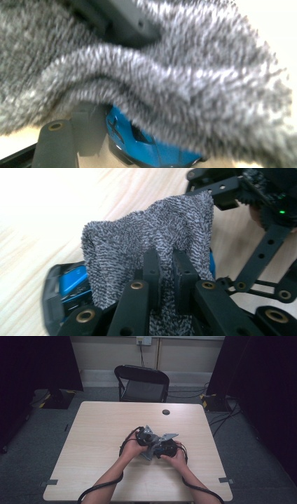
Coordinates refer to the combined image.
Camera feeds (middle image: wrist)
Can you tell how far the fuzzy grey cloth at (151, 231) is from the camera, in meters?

about 0.100 m

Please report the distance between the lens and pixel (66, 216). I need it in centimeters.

about 19.4 cm

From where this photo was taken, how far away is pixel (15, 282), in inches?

about 6.2 in

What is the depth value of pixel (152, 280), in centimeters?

about 7.5 cm

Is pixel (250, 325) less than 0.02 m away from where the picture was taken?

no

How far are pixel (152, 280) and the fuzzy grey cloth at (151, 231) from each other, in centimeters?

about 3.8 cm

